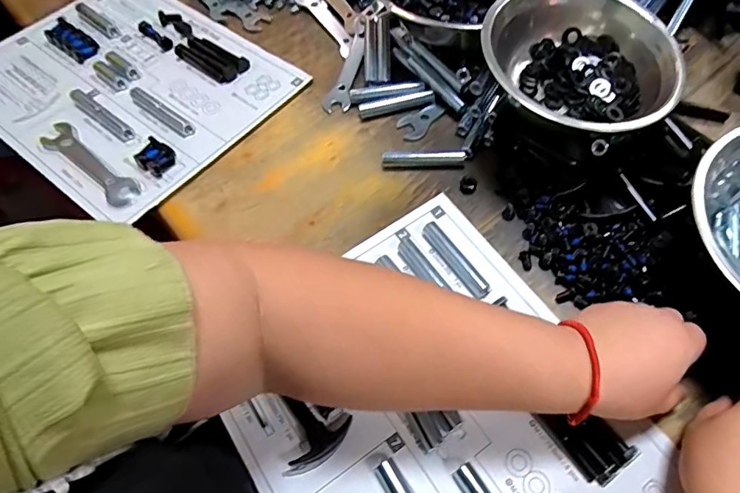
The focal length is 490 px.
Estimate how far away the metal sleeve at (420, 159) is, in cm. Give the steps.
Edges: (381, 160), (468, 158)
Physical span ~ 9.3 cm
Span in pixels = sqrt((468 - 381)**2 + (160 - 158)**2) = 87 px
Distance from the camera = focal length * physical span / span in pixels = 490 * 9.3 / 87 = 52.4 cm
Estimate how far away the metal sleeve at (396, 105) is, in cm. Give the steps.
Edges: (358, 112), (434, 95)
Physical span ~ 8.9 cm
Span in pixels = sqrt((434 - 358)**2 + (112 - 95)**2) = 78 px
Distance from the camera = focal length * physical span / span in pixels = 490 * 8.9 / 78 = 55.9 cm
